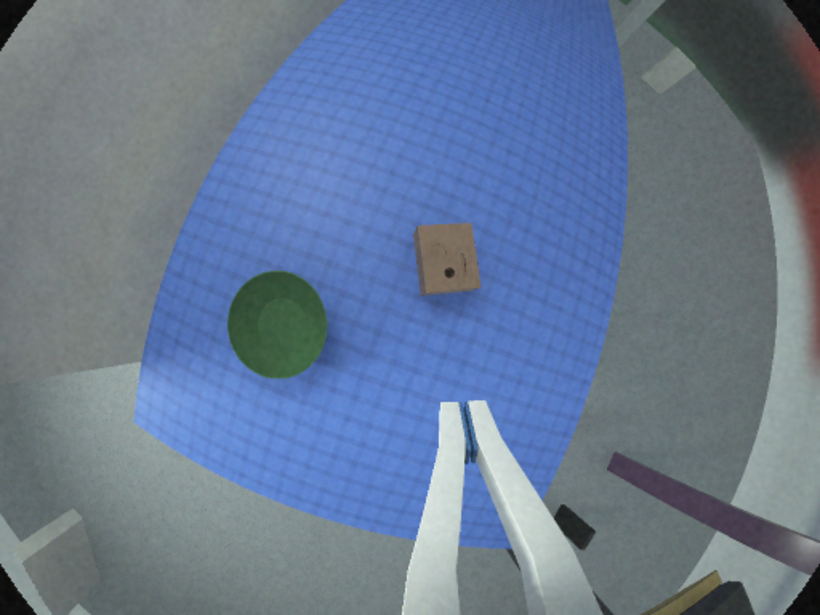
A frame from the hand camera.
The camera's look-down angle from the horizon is 82 degrees.
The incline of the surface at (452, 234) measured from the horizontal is 0 degrees.
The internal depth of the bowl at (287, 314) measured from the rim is 2.6 centimetres.
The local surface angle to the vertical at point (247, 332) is 48 degrees.
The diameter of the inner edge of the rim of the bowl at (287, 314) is 10.7 centimetres.
